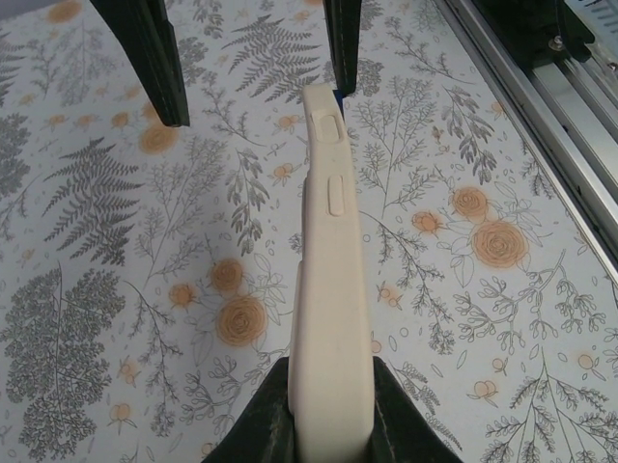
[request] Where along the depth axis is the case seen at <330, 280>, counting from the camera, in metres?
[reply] Roughly 0.080 m from the viewpoint.
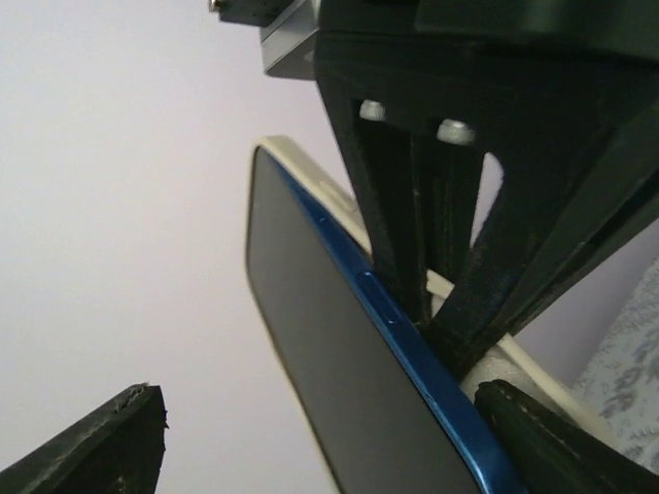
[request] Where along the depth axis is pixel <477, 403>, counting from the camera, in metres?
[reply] Roughly 0.092 m from the viewpoint.
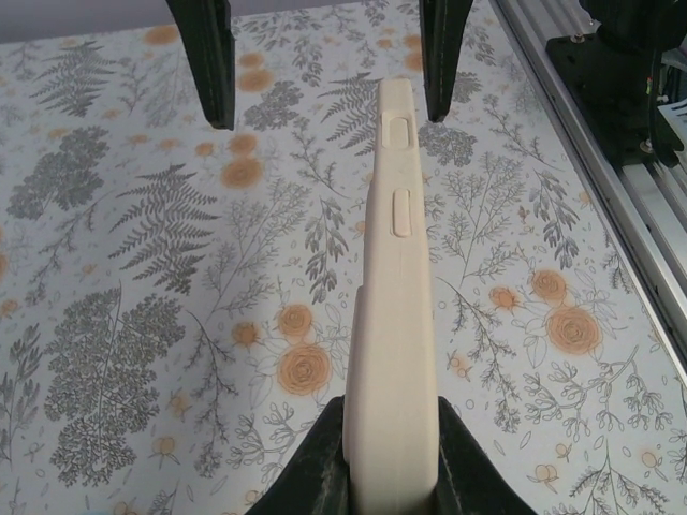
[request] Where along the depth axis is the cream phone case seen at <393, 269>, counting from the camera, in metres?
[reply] Roughly 0.085 m from the viewpoint.
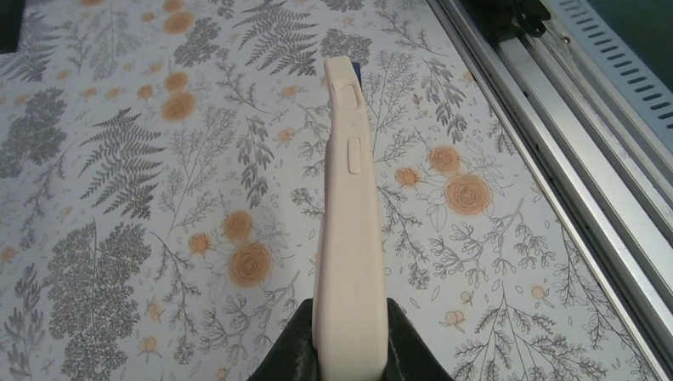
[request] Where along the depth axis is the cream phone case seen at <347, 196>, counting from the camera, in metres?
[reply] Roughly 0.087 m from the viewpoint.
